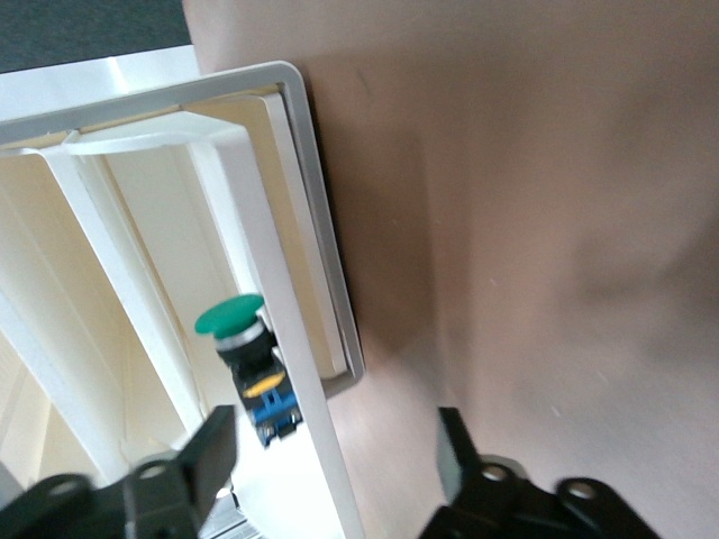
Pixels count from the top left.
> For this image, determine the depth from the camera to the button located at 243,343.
Approx. 24.1 cm
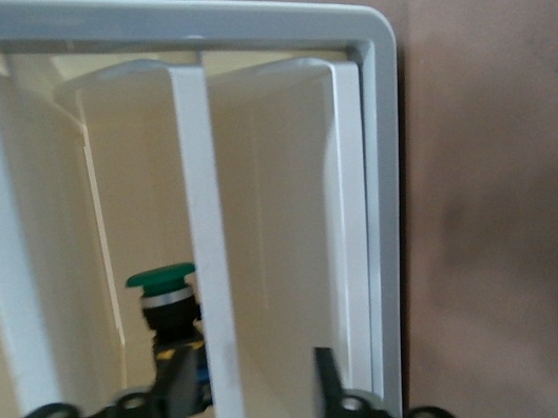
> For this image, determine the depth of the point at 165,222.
Approx. 49.8 cm
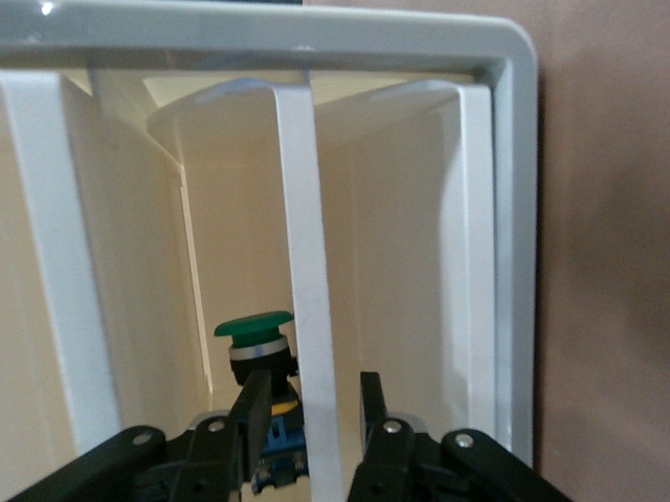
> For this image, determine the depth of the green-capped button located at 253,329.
Approx. 17.9 cm
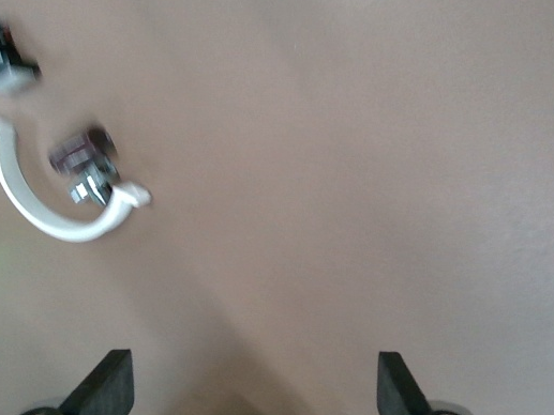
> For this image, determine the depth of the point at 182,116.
Approx. 39.6 cm
